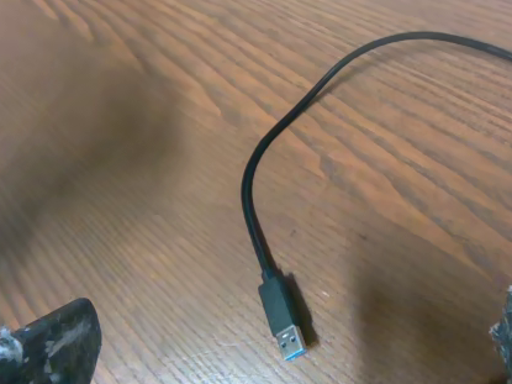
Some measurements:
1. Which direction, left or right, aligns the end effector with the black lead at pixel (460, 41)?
right
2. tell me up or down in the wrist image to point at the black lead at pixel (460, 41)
up
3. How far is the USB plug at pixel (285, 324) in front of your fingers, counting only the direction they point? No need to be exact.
~8 cm
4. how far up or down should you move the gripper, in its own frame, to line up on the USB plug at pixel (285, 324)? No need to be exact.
6 cm down
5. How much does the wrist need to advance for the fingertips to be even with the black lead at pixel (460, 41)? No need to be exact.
~20 cm
